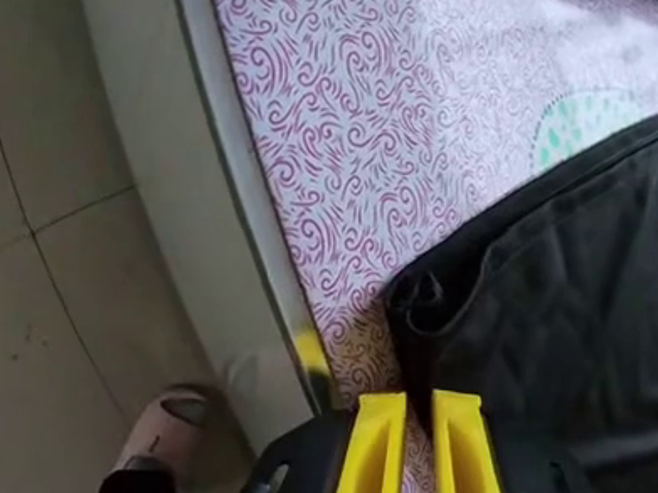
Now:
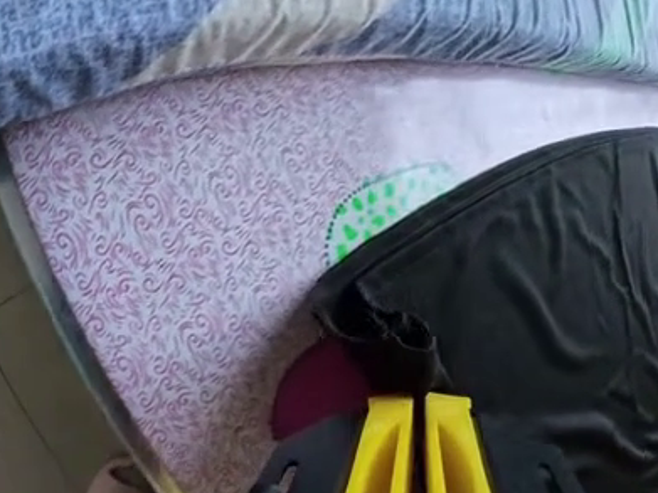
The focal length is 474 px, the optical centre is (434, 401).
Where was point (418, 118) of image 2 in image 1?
[614, 40]
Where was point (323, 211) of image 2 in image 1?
[534, 107]
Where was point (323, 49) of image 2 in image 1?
out of view
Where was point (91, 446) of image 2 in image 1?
[145, 377]
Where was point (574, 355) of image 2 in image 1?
out of view
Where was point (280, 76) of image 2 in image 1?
out of view
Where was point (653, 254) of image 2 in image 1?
out of view
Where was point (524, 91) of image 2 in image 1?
out of view
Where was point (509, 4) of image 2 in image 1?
out of view
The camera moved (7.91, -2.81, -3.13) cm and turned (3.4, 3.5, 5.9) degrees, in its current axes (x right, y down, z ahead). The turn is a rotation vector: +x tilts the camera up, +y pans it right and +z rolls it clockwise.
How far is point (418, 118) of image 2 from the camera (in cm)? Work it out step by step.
Same point in image 1: (614, 40)
Lens distortion: too large to triangulate
Depth by eye ≈ 26.5 cm
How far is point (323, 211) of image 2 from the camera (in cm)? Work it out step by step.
Same point in image 1: (534, 107)
Lens distortion: too large to triangulate
Depth by eye ≈ 23.6 cm
